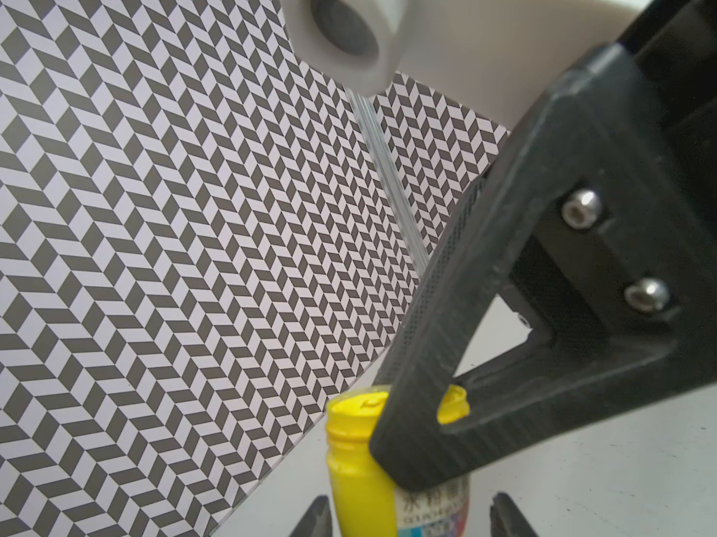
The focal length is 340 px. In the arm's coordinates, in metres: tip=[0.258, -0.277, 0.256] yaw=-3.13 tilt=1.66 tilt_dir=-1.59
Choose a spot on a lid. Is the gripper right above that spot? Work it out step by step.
Lid: pixel (355, 408)
Where the gripper would land: (395, 502)
Gap right in the picture ~ 0.003 m
Gap up in the picture ~ 0.001 m
Picture right, in the arm's axes = (cos(yaw), sin(yaw)) = (cos(-3.13), sin(-3.13)) = (-1.000, -0.012)
Picture up, in the arm's axes = (-sin(yaw), cos(yaw)) = (0.012, -1.000)
Move = gap right * picture right + gap up * picture up = 0.003 * (-1.000, -0.012) + 0.001 * (0.012, -1.000) = (-0.003, -0.001) m
Goal = tip + move = (0.258, -0.277) + (-0.003, -0.001) = (0.255, -0.278) m
Distance to move = sqrt((-0.003)**2 + (-0.001)**2) = 0.003 m
Lined up (within 0.02 m)? 0.003 < 0.02, so yes
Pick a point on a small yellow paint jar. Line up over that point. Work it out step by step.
Small yellow paint jar: pixel (400, 529)
Where the gripper would land: (395, 502)
Gap right in the picture ~ 0.003 m
Gap up in the picture ~ -0.011 m
Picture right, in the arm's axes = (cos(yaw), sin(yaw)) = (cos(-3.13), sin(-3.13)) = (-1.000, -0.012)
Picture up, in the arm's axes = (-sin(yaw), cos(yaw)) = (0.012, -1.000)
Move = gap right * picture right + gap up * picture up = 0.003 * (-1.000, -0.012) + (-0.011) * (0.012, -1.000) = (-0.003, 0.011) m
Goal = tip + move = (0.258, -0.277) + (-0.003, 0.011) = (0.255, -0.266) m
Distance to move = sqrt((-0.003)**2 + 0.011**2) = 0.011 m
Already lined up (within 0.02 m)? 0.011 < 0.02, so yes
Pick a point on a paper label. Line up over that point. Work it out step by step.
Paper label: pixel (431, 514)
Where the gripper would land: (395, 502)
Gap right in the picture ~ 0.011 m
Gap up in the picture ~ -0.010 m
Picture right, in the arm's axes = (cos(yaw), sin(yaw)) = (cos(-3.13), sin(-3.13)) = (-1.000, -0.012)
Picture up, in the arm's axes = (-sin(yaw), cos(yaw)) = (0.012, -1.000)
Move = gap right * picture right + gap up * picture up = 0.011 * (-1.000, -0.012) + (-0.010) * (0.012, -1.000) = (-0.011, 0.010) m
Goal = tip + move = (0.258, -0.277) + (-0.011, 0.010) = (0.247, -0.267) m
Distance to move = sqrt((-0.011)**2 + 0.010**2) = 0.015 m
Already lined up (within 0.02 m)? 0.015 < 0.02, so yes
